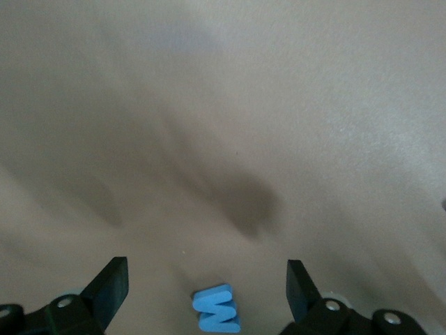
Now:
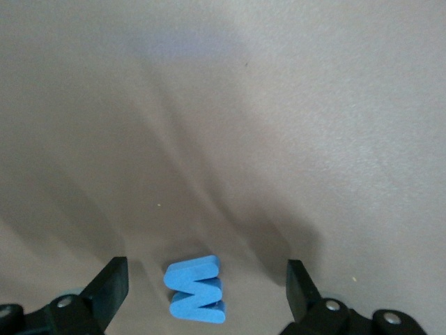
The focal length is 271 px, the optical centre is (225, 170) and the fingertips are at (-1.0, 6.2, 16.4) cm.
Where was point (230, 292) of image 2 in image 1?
[242, 309]
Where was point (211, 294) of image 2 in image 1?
[228, 312]
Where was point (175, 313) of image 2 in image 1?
[203, 328]
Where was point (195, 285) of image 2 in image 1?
[216, 307]
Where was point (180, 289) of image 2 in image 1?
[205, 311]
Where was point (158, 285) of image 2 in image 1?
[189, 310]
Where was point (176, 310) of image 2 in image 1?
[204, 326]
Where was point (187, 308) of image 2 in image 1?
[211, 323]
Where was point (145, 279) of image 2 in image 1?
[179, 306]
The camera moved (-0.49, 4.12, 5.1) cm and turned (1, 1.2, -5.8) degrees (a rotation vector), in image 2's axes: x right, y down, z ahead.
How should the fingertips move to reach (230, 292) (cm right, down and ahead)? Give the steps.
In image 1: (242, 309)
Lens distortion: small
Corrected for the turn = (242, 309) rotated by (-1, -1.2, 5.8) degrees = (222, 316)
Parallax in y = 316 - 292 = 24 px
Pixels from centre = 316 - 170 = 146 px
Depth = (focal length * move down - pixels from centre * move ahead) / parallax = (271 * 4.12 - 146 * 5.1) / 24 = (1116.52 - 744.6) / 24 = 371.92 / 24 = 15.5 cm
Right of the camera = (x - centre x) * depth / focal length = (230 - 225) * 15.5 / 271 = 0.3 cm
Down from the camera = (y - centre y) * depth / focal length = (292 - 170) * 15.5 / 271 = 7.0 cm
From the fingertips = (right, down, depth) - fingertips = (0.3, 7.0, 15.5) - (-1.0, 6.2, 16.4) = (1.3, 0.8, -0.9) cm
Between the fingers? yes
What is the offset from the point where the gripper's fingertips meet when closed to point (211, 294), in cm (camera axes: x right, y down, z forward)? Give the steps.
In image 1: (228, 312)
Lens distortion: small, but the parallax is too slight for a reliable depth
Estimated depth ≈ 14.9 cm
Right of the camera = (x - centre x) * depth / focal length = (211 - 225) * 14.9 / 271 = -0.8 cm
Down from the camera = (y - centre y) * depth / focal length = (294 - 170) * 14.9 / 271 = 6.8 cm
From the fingertips = (right, down, depth) - fingertips = (-0.8, 6.8, 14.9) - (-1.0, 6.2, 16.4) = (0.2, 0.6, -1.5) cm
Between the fingers? yes
